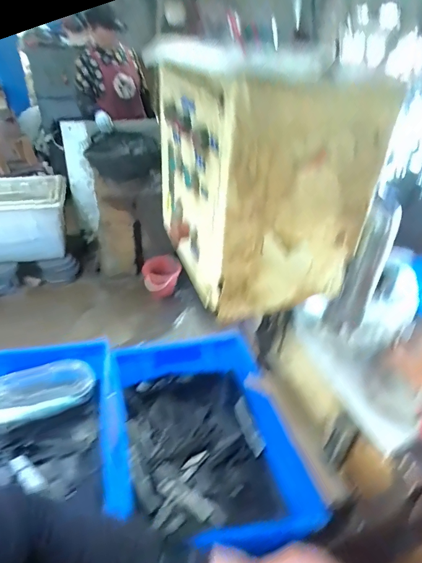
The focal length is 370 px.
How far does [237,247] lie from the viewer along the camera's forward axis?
0.43 meters

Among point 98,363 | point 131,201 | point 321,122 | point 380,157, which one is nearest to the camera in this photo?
point 321,122

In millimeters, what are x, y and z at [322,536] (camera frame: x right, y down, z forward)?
(166, 381, 553)

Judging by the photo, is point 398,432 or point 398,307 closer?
point 398,432

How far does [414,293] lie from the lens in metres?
0.70

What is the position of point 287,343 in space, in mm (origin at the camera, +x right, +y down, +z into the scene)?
(152, 123, 737)

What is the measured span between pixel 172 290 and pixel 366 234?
5.176 feet

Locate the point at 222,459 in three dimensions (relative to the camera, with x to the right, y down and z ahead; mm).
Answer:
(22, 340, 704)

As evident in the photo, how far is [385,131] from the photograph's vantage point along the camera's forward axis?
41.1cm

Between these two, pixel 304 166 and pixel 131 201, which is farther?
pixel 131 201

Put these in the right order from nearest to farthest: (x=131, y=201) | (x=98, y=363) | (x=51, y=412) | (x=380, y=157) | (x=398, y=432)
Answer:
1. (x=380, y=157)
2. (x=398, y=432)
3. (x=51, y=412)
4. (x=98, y=363)
5. (x=131, y=201)

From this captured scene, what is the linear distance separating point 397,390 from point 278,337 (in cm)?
26.3

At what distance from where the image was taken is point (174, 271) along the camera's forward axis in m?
2.04

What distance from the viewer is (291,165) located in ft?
1.30

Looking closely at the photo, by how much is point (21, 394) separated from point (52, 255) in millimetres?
1577

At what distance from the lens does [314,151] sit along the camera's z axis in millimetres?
397

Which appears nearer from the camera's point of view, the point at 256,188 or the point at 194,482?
the point at 256,188

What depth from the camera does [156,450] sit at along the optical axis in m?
0.70

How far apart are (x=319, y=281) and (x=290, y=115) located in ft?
0.77

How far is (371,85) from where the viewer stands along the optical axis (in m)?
0.37

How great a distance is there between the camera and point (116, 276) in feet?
7.15

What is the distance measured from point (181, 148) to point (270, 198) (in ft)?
0.55

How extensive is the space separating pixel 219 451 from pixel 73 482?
27.2cm
